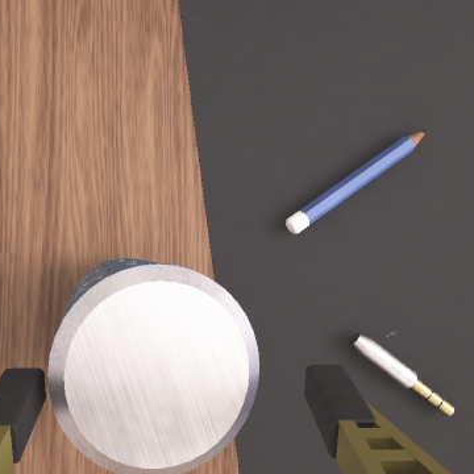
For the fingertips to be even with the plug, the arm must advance 121 millimetres.
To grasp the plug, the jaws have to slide right.
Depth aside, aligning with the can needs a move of 6 millimetres left and 8 millimetres up.
